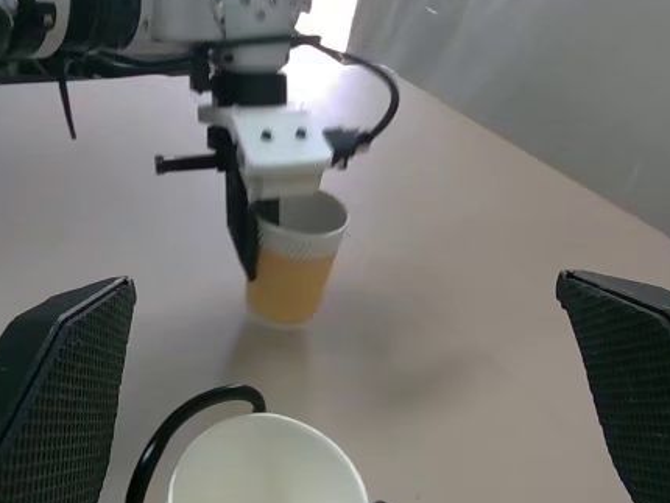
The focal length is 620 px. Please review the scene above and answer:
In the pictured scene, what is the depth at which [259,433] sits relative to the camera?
0.255 meters

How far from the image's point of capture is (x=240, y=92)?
1.155ft

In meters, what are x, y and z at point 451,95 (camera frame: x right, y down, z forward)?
(0.197, -0.266, 1.043)

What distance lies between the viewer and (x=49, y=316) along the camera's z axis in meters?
0.077

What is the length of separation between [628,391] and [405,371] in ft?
1.235

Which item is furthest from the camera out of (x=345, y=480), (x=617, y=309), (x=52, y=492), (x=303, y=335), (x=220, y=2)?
(x=303, y=335)

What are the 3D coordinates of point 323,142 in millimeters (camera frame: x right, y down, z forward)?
(-6, -59, 326)

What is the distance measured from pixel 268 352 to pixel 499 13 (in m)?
0.746

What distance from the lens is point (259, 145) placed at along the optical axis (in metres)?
0.318

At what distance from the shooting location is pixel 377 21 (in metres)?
1.123

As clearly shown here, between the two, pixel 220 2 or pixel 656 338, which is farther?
pixel 220 2

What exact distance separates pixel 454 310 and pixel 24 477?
0.488 meters

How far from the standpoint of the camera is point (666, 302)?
0.083 meters

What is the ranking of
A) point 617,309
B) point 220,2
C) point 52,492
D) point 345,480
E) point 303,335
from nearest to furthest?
point 52,492 < point 617,309 < point 345,480 < point 220,2 < point 303,335

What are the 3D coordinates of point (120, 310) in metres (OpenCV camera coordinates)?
(-0.034, 0.009, 0.094)

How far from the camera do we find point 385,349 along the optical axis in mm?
469

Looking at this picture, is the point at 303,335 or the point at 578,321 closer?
the point at 578,321

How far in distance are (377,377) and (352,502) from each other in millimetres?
205

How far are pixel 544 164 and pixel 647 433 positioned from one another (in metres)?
0.845

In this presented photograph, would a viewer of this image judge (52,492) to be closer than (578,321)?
Yes

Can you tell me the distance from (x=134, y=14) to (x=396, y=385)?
0.298 meters

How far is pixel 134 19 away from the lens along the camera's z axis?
0.311m

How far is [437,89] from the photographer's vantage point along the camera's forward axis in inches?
41.84
